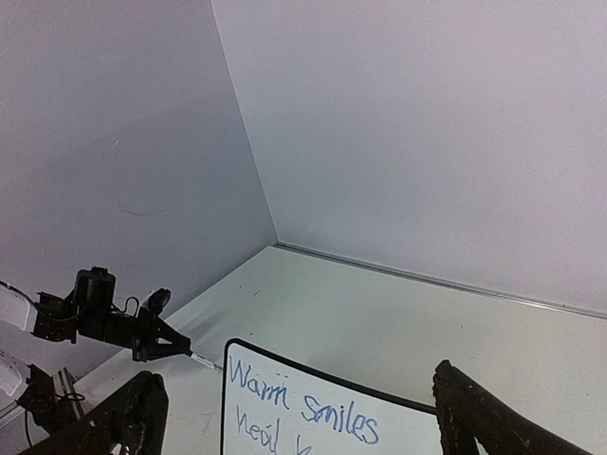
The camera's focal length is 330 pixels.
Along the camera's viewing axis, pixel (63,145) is 0.58 meters out.
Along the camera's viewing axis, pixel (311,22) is 0.60 meters out.
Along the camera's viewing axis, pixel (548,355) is 0.41 meters out.
